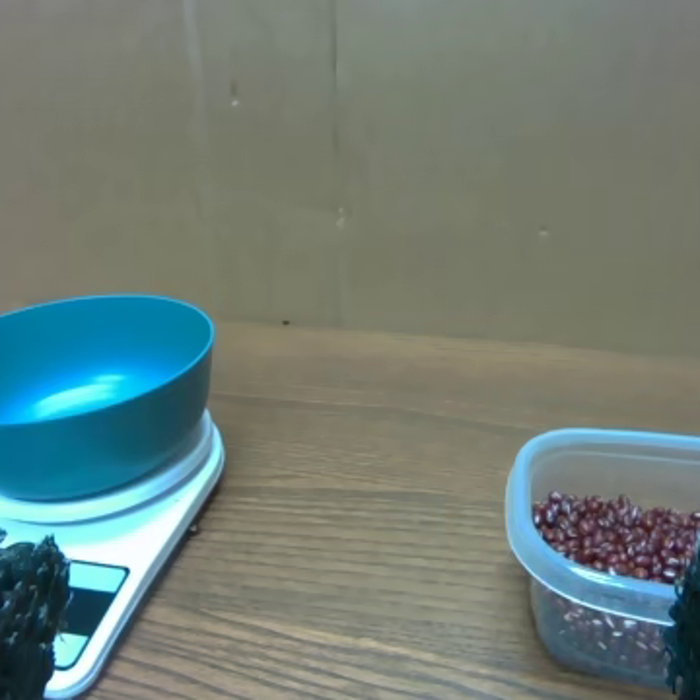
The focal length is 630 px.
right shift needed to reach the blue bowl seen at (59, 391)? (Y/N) N.
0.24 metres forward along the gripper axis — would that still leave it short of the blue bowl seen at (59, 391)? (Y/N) Y.
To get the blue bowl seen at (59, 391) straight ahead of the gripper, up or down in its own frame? Down.
